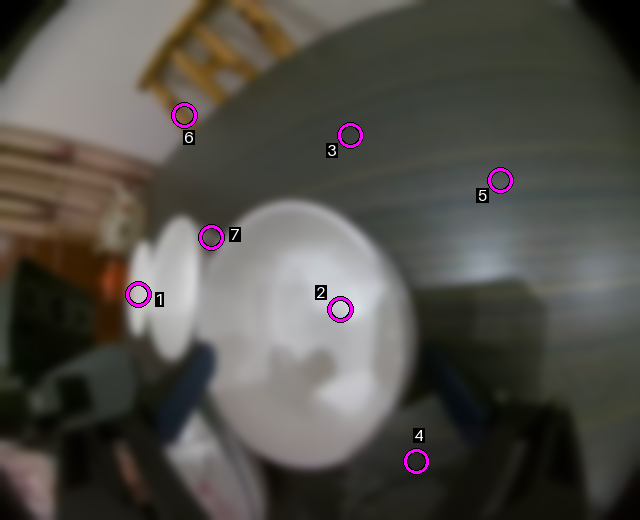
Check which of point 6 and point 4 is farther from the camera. Point 6.
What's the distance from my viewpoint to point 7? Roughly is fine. 167 mm.
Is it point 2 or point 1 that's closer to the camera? Point 2.
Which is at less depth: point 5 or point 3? Point 5.
